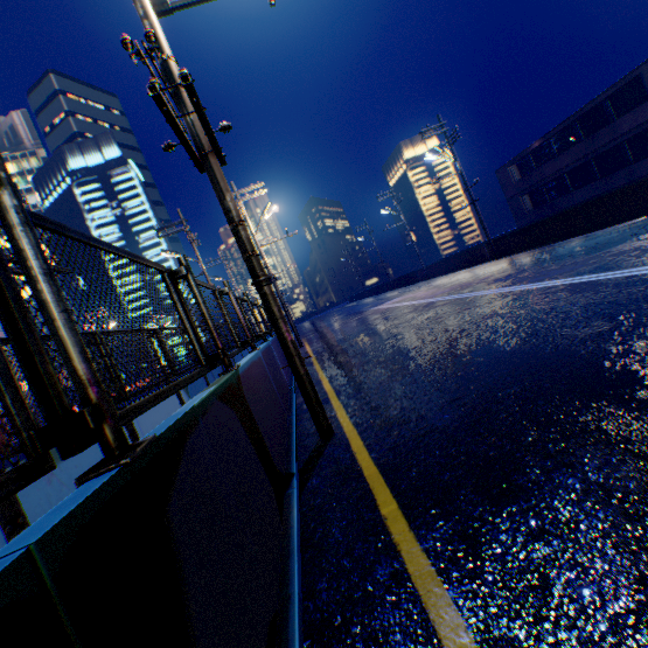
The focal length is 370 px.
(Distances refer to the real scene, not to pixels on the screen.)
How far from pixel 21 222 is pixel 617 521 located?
3.00 meters

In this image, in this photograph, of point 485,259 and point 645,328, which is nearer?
point 645,328

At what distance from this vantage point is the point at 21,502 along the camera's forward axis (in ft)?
12.2

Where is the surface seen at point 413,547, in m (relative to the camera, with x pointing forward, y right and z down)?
(2.37, 0.57, 1.39)

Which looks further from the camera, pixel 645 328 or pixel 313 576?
pixel 645 328

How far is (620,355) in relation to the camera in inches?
141

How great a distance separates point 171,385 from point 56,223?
124 cm

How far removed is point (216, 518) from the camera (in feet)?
6.46

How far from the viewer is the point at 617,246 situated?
9.51 m

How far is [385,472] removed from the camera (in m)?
3.42

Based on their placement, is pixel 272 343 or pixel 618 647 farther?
pixel 272 343

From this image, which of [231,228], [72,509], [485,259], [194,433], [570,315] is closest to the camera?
[72,509]

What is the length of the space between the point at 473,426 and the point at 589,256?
30.4 ft

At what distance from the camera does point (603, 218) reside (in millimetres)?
14921

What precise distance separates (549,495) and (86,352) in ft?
8.48

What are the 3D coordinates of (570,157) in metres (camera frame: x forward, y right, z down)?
(26.60, 18.61, -12.58)

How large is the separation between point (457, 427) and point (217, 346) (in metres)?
2.54

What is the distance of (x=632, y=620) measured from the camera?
145cm

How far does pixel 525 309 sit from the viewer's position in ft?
23.2

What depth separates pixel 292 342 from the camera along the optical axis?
495 cm

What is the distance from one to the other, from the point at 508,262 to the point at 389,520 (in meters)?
18.8

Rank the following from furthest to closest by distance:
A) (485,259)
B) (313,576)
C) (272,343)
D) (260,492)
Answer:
(485,259)
(272,343)
(260,492)
(313,576)

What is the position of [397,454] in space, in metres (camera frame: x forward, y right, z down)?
(3.64, 0.72, 1.26)
